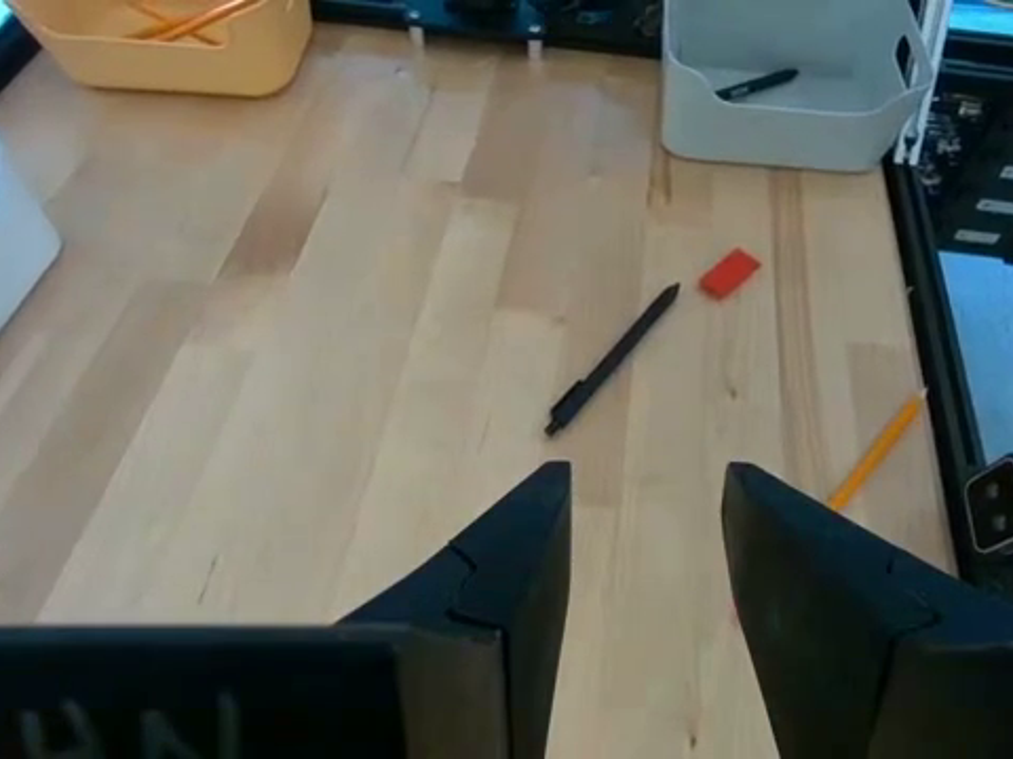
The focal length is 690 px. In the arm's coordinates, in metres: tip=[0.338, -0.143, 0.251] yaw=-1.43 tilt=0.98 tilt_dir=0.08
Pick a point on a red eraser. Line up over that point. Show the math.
Red eraser: at (731, 273)
Where the gripper would land: (555, 750)
Error right in the picture ≈ 0.113 m
Error up in the picture ≈ 0.298 m
Picture right, in the arm's axes = (cos(yaw), sin(yaw)) = (cos(-1.43), sin(-1.43)) = (0.140, -0.990)
Picture up, in the arm's axes = (-sin(yaw), cos(yaw)) = (0.990, 0.140)
Move = error right * picture right + error up * picture up = 0.113 * (0.140, -0.990) + 0.298 * (0.990, 0.140) = (0.311, -0.070) m
Target = tip + move = (0.338, -0.143) + (0.311, -0.070) = (0.649, -0.213) m
Length of the move = sqrt(0.311^2 + (-0.070)^2) = 0.319 m
Already lined up (within 0.02 m)? 0.319 >= 0.02, so no
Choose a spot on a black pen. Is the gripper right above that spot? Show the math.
Black pen: at (585, 388)
Where the gripper would land: (555, 750)
Error right in the picture ≈ 0.011 m
Error up in the picture ≈ 0.197 m
Picture right, in the arm's axes = (cos(yaw), sin(yaw)) = (cos(-1.43), sin(-1.43)) = (0.140, -0.990)
Picture up, in the arm's axes = (-sin(yaw), cos(yaw)) = (0.990, 0.140)
Move = error right * picture right + error up * picture up = 0.011 * (0.140, -0.990) + 0.197 * (0.990, 0.140) = (0.197, 0.017) m
Target = tip + move = (0.338, -0.143) + (0.197, 0.017) = (0.535, -0.126) m
Length of the move = sqrt(0.197^2 + 0.017^2) = 0.198 m
Lined up (within 0.02 m)? 0.198 >= 0.02, so no
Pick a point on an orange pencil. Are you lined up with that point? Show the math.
Orange pencil: at (881, 450)
Where the gripper would land: (555, 750)
Error right in the picture ≈ 0.190 m
Error up in the picture ≈ 0.162 m
Picture right, in the arm's axes = (cos(yaw), sin(yaw)) = (cos(-1.43), sin(-1.43)) = (0.140, -0.990)
Picture up, in the arm's axes = (-sin(yaw), cos(yaw)) = (0.990, 0.140)
Move = error right * picture right + error up * picture up = 0.190 * (0.140, -0.990) + 0.162 * (0.990, 0.140) = (0.187, -0.165) m
Target = tip + move = (0.338, -0.143) + (0.187, -0.165) = (0.525, -0.308) m
Length of the move = sqrt(0.187^2 + (-0.165)^2) = 0.249 m
Lined up (within 0.02 m)? 0.249 >= 0.02, so no
